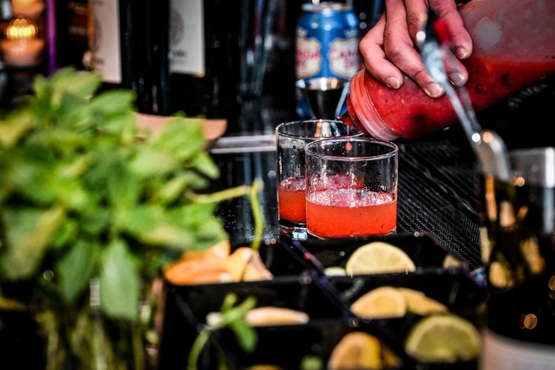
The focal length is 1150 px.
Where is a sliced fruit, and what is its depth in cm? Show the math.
Position in the image: (443, 340)
Edge pixels: (405, 341), (479, 339)
Size in pixels = √((479 − 405)² + (341 − 339)²) = 74 px
True size ≈ 4.9 cm
Depth = focal length × true size ÷ size in pixels = 1150 × 4.9 ÷ 74 = 76.1 cm
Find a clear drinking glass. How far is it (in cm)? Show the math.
Position in the image: (296, 167)
Edge pixels: (282, 232), (312, 120)
Size in pixels = √((312 − 282)² + (232 − 120)²) = 116 px
True size ≈ 10.9 cm
Depth = focal length × true size ÷ size in pixels = 1150 × 10.9 ÷ 116 = 108.1 cm
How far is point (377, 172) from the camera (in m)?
1.011
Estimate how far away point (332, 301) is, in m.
0.812
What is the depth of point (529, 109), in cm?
140.7
